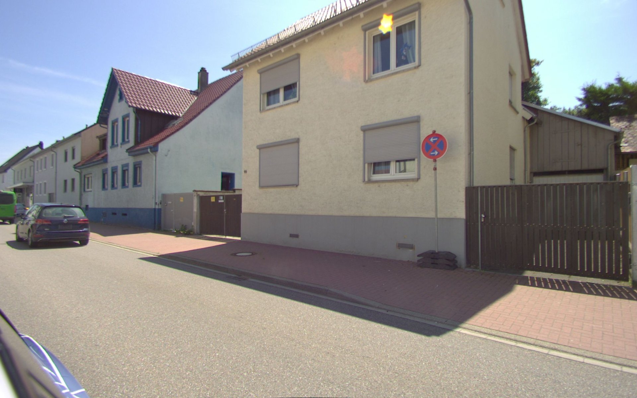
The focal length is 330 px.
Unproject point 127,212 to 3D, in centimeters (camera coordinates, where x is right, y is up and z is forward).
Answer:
(-1138, -83, 2020)

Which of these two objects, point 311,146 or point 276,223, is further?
point 276,223

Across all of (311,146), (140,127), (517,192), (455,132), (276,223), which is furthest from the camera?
(140,127)

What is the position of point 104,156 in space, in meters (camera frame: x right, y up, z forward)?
(-14.94, 2.87, 23.66)

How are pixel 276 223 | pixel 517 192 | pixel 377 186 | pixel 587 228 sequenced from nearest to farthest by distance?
pixel 587 228 → pixel 517 192 → pixel 377 186 → pixel 276 223

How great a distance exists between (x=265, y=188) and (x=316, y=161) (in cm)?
246

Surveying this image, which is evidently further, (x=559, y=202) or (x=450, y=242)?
(x=450, y=242)

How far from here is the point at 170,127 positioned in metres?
20.5

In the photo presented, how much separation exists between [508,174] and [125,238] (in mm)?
15355

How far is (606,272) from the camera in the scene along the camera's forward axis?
5793 mm

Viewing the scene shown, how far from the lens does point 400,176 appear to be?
853cm

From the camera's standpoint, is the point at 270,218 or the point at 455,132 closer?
the point at 455,132

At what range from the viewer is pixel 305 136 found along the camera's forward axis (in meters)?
10.6

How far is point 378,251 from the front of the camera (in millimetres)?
8664

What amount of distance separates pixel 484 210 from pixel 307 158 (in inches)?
212

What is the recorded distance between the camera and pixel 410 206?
820 cm

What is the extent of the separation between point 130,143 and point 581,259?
21.8m

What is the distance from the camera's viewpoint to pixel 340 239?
9.49 m

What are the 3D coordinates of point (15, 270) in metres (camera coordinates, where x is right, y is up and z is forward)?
(-6.82, -1.61, 7.56)

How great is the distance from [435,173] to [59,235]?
11.8 metres

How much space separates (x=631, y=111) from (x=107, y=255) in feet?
79.0

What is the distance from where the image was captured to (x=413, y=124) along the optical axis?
319 inches

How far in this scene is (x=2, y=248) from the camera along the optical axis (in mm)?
11276
